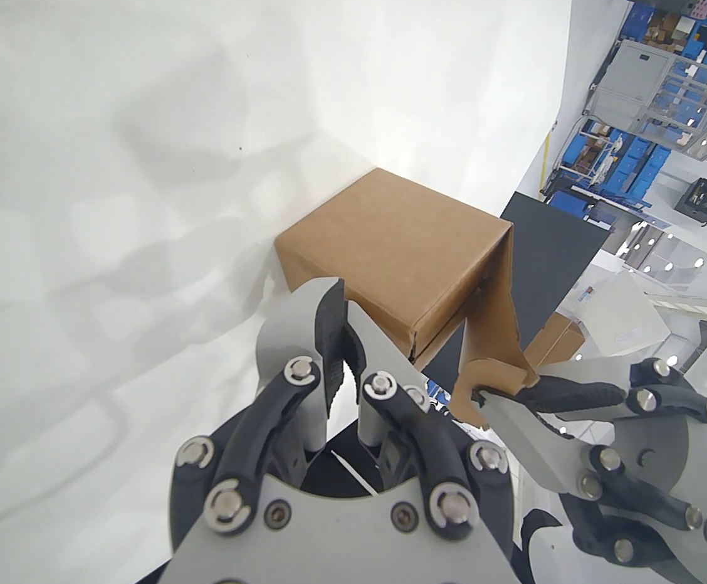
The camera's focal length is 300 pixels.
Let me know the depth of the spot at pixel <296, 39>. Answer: Around 106mm.
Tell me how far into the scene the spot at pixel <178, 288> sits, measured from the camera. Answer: The depth is 118mm.
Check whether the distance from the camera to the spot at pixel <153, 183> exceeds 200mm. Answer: No
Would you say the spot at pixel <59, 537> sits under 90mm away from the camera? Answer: No
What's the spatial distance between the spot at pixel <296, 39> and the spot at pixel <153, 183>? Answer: It comes to 72mm.
